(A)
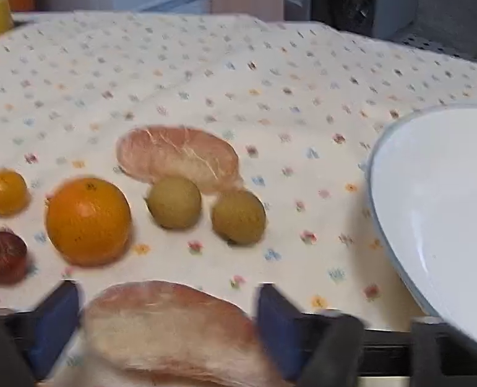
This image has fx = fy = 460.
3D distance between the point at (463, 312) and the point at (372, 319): 4.6 cm
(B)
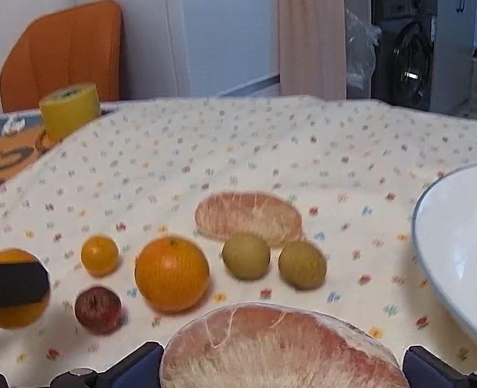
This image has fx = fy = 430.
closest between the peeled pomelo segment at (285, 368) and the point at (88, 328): the peeled pomelo segment at (285, 368)
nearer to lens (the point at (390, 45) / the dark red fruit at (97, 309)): the dark red fruit at (97, 309)
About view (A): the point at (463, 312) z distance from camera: 19.0 cm
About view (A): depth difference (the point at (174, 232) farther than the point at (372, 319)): 4.0 cm
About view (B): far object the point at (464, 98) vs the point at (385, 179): the point at (464, 98)
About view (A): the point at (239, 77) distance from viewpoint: 36.0 cm
